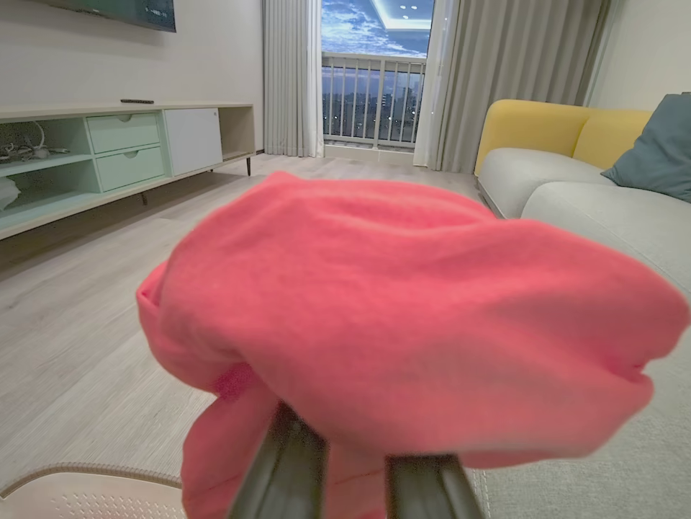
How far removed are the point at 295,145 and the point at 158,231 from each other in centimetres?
246.3

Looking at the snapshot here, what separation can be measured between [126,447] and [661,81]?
10.512ft

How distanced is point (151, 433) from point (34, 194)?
1.24m

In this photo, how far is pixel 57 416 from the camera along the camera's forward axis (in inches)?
27.98

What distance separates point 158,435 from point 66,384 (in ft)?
0.93

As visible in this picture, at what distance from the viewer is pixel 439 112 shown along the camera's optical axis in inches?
140.91

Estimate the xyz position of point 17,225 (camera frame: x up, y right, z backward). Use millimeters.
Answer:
(106, -1041, -1135)

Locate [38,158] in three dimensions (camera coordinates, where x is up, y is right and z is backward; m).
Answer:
(0.353, -1.071, -1.247)

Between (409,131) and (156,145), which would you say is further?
(409,131)

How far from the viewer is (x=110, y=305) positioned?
107.6 cm

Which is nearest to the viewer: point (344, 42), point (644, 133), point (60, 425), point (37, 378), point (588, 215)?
point (60, 425)

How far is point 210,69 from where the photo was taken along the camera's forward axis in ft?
8.90

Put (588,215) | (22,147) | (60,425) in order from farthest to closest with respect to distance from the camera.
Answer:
(22,147) > (588,215) > (60,425)

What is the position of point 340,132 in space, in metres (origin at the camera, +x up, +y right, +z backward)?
(1.407, -0.058, -3.985)

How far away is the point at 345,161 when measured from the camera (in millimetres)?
3712

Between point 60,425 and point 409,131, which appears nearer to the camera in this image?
point 60,425

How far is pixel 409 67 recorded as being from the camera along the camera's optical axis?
3638 millimetres

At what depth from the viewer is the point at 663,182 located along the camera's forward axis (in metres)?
1.31

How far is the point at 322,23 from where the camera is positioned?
3586 mm

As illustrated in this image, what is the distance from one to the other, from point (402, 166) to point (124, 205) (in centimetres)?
255.9

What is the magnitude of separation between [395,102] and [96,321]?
11.652 ft

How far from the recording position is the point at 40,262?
1.31m

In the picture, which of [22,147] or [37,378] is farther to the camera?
[22,147]
